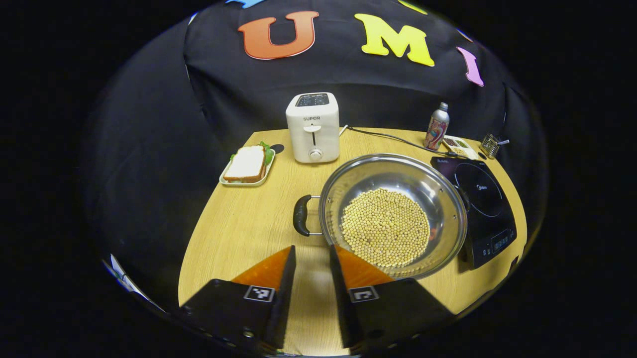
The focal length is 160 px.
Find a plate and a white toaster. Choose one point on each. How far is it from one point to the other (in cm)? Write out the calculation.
Plate: at (224, 182), depth: about 36.7 cm
White toaster: at (312, 107), depth: about 31.9 cm
Gap in the image plane: about 29.9 cm
Depth gap = 36.7 - 31.9 = 4.8 cm
Distance = sqrt(gap in the image plane^2 + depth gap^2) = sqrt(29.9^2 + 4.8^2) = 30.3 cm
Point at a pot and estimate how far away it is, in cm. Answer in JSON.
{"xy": [392, 172], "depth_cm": 30.7}
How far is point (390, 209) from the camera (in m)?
0.292
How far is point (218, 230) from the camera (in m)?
0.276
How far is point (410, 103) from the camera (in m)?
0.506
